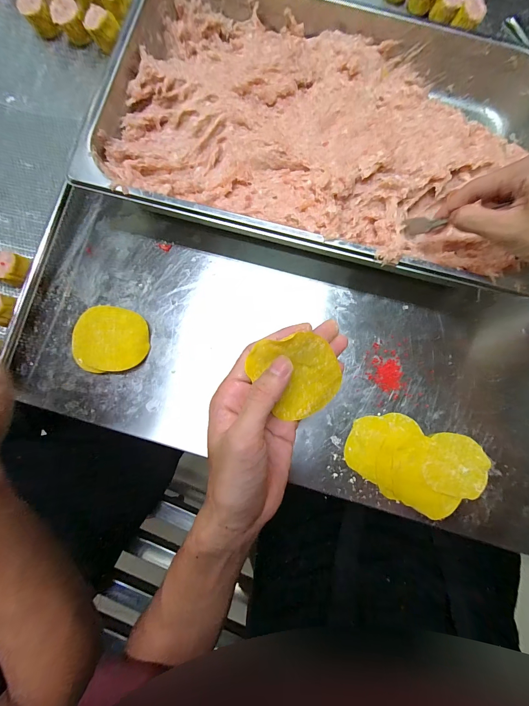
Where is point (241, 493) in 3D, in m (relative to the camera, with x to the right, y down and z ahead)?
(-0.014, 0.094, 0.199)

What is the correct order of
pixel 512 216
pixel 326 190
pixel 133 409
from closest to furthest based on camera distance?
pixel 512 216 < pixel 326 190 < pixel 133 409

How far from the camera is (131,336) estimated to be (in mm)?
359

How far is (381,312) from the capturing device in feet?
1.205

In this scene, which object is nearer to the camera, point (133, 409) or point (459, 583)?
point (133, 409)

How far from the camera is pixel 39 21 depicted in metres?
0.417

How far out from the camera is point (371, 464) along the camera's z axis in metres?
0.333

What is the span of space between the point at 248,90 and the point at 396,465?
0.480 m

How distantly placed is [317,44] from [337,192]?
22.9cm

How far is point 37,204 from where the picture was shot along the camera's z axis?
40.3 cm

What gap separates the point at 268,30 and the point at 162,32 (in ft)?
0.472

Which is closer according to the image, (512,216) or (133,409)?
(512,216)

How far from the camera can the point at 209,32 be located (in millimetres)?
422

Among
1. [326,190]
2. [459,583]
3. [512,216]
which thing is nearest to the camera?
[512,216]

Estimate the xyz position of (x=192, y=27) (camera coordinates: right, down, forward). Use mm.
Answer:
(-95, -442, 414)

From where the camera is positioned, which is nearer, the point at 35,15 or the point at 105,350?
the point at 105,350

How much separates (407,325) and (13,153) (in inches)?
22.18

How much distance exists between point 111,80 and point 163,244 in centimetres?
19.0

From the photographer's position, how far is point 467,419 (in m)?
0.343

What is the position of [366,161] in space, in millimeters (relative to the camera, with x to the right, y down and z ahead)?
(121, -224, 343)

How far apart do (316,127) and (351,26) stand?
0.165m

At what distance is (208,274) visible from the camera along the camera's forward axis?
384 millimetres

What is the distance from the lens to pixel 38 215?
399 mm
